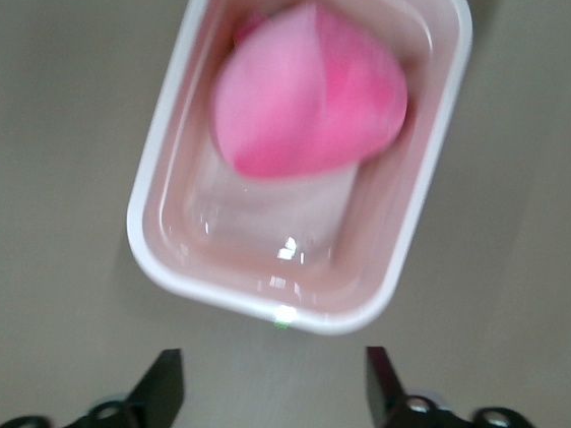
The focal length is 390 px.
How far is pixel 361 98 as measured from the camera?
0.339 metres

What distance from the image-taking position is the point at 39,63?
0.435 meters

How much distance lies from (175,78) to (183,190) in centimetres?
13.2

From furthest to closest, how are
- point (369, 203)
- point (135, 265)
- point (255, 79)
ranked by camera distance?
point (135, 265) > point (369, 203) > point (255, 79)

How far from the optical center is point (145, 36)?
0.441 meters

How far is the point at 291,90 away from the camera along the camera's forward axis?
0.327 m

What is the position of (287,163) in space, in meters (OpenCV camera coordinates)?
(0.002, -0.046, 0.357)

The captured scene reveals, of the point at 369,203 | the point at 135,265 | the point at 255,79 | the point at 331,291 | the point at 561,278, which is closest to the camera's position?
the point at 255,79

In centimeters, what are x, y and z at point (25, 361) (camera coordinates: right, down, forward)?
(-29.7, 16.9, 45.5)

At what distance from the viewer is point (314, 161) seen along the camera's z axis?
0.360 meters

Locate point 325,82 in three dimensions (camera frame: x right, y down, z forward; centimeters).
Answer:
(3.3, -10.9, 32.6)

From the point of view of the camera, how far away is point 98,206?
0.451 m

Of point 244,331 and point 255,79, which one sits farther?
point 244,331

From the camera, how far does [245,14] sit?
42.7 centimetres

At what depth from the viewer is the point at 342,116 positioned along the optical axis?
33.9 centimetres

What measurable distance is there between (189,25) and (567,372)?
2.046 ft

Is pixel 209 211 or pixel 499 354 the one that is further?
pixel 499 354

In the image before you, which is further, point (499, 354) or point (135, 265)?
point (499, 354)

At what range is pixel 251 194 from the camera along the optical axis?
1.443 ft

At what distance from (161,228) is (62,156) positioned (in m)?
0.178

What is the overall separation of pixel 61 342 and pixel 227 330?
18.9cm

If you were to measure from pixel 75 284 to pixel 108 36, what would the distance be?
0.280m

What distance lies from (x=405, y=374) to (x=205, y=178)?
350 millimetres
